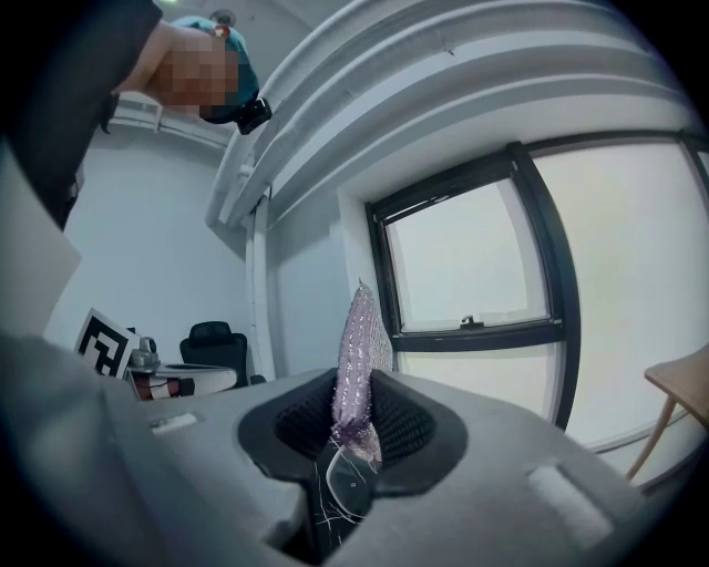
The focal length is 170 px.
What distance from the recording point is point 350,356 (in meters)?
0.101

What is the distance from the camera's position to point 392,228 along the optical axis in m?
1.027

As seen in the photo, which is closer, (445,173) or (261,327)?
(445,173)

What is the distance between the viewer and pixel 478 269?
73.7 cm

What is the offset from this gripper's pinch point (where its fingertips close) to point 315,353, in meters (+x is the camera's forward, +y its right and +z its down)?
(0.873, -0.246, 0.385)

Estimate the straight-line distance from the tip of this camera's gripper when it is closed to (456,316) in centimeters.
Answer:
89.5

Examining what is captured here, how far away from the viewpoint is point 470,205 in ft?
2.412

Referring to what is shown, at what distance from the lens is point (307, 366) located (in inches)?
41.20

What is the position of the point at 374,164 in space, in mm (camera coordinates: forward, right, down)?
(707, 94, -583)

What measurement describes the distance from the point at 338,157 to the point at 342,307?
0.899 meters

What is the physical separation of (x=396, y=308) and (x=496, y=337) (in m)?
0.547

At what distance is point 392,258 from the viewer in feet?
3.334

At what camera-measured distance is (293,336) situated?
1.157 m

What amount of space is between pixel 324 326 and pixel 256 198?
1.007 metres

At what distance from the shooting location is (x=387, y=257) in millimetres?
987

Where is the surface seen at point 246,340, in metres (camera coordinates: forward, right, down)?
(1.173, -0.887, 0.461)

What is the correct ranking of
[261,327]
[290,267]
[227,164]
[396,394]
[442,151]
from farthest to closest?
[290,267] > [261,327] > [227,164] > [442,151] > [396,394]

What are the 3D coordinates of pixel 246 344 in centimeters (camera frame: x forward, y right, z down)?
(116.3, -88.4, 49.5)

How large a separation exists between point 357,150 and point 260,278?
101.3 centimetres

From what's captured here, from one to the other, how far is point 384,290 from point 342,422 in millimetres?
913

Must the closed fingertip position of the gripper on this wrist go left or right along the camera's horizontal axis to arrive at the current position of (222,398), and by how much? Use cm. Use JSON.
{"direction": "left", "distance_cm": 5.2}

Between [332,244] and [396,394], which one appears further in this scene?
[332,244]

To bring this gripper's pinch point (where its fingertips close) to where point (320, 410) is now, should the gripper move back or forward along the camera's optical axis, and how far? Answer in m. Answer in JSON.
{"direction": "back", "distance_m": 0.029}

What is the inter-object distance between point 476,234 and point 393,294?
0.561 m

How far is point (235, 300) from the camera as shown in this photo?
4.171 feet

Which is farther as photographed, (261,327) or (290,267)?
(290,267)

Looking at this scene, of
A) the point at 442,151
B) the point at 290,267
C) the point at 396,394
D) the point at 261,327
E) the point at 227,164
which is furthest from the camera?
the point at 290,267
